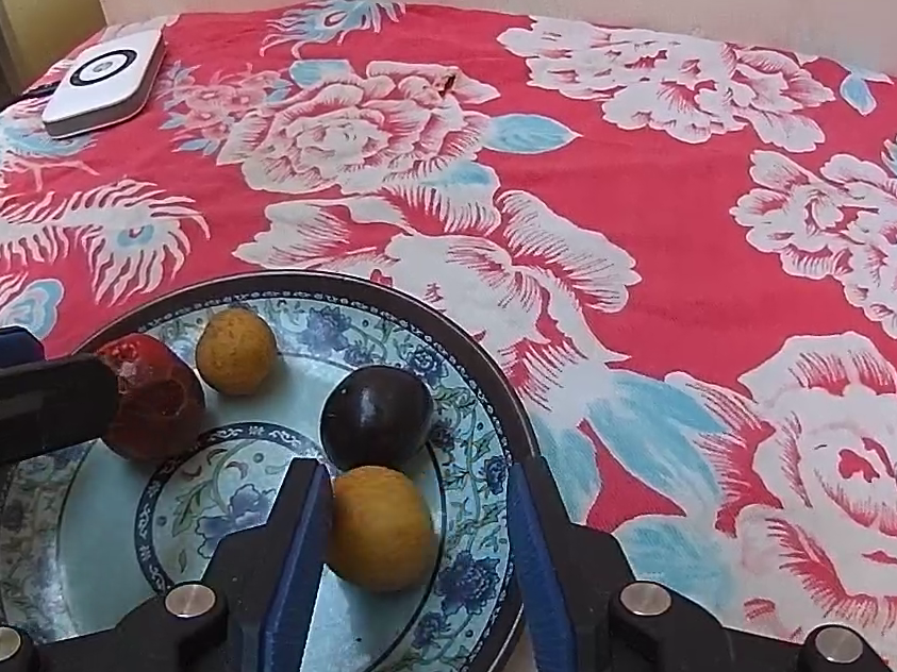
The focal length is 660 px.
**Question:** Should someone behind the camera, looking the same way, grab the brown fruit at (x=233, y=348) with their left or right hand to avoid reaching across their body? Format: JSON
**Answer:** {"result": "left"}

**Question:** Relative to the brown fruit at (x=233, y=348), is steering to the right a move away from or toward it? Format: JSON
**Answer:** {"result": "away from"}

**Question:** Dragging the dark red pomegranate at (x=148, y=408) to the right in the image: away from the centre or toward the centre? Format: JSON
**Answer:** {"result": "toward the centre"}

